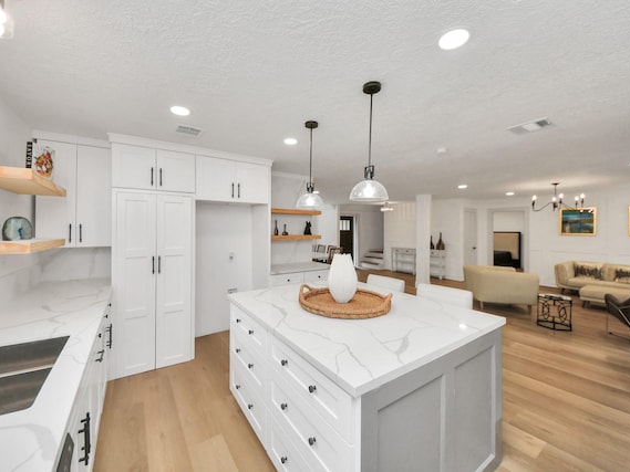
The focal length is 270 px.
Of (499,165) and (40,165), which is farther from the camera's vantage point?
(499,165)

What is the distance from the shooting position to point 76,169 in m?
2.69

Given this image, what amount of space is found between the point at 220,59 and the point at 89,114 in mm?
1474

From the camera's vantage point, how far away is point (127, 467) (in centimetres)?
168

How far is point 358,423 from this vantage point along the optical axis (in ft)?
3.30

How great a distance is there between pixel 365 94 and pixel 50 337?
2359mm

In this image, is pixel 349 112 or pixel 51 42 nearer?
pixel 51 42

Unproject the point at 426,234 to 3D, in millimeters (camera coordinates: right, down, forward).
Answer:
(2734, -31, 6464)

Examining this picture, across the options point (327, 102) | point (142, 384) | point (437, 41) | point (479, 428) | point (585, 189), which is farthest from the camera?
point (585, 189)

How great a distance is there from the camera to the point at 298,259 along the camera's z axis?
14.8 ft

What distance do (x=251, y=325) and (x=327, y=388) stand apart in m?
0.93

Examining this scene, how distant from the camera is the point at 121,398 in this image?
2343 mm

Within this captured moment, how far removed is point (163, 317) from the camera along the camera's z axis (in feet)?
9.44

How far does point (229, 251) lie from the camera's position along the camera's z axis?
3.83m

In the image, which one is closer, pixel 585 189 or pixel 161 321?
pixel 161 321

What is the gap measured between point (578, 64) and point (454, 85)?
622mm

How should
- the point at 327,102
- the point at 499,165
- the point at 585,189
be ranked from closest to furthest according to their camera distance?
1. the point at 327,102
2. the point at 499,165
3. the point at 585,189

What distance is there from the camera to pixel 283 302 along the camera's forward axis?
82.0 inches

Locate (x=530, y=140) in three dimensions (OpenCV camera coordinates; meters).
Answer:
(2.21, -0.98, 2.70)

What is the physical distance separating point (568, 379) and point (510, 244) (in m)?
8.11

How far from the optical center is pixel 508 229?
9.46 metres

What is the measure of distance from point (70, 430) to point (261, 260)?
2815 millimetres

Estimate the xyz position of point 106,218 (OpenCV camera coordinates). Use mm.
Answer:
(-2161, -186, 2797)
